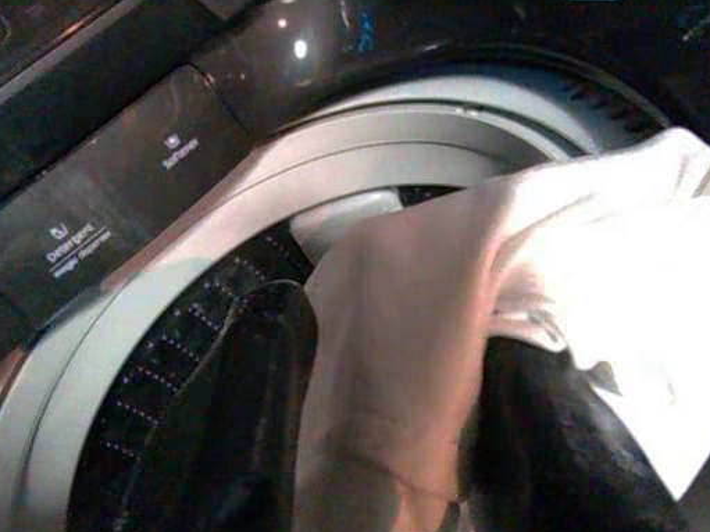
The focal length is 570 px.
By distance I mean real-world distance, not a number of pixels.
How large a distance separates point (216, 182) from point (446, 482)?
335 mm

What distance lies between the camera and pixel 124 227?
0.348m

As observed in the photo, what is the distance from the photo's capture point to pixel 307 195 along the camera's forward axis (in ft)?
1.478

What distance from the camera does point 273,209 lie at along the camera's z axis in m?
0.443

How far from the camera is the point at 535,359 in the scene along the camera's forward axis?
7.1 centimetres

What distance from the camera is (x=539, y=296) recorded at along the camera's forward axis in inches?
2.97

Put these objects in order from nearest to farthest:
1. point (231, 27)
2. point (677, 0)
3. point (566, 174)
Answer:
point (566, 174), point (677, 0), point (231, 27)

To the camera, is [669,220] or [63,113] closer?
[669,220]

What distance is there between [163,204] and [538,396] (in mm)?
331

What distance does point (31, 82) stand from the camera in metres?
0.266

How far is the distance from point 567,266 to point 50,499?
399 millimetres

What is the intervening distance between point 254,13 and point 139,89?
0.269 feet

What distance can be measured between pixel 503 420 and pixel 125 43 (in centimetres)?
29.2

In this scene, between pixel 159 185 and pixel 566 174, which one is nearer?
pixel 566 174

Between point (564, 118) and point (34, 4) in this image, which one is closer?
point (34, 4)

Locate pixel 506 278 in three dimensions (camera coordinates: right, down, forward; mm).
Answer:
(21, 2, 78)

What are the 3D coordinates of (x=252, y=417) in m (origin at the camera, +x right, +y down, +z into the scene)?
(-0.012, 0.018, 0.066)

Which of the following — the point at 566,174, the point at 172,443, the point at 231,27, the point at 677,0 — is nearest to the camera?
the point at 172,443

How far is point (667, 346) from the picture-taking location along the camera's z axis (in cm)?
9.2

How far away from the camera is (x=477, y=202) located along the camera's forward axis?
87 millimetres

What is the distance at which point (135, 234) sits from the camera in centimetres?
35.6

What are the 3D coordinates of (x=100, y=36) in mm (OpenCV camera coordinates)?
(-129, -116, 276)

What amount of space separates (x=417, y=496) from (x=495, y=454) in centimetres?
1.3
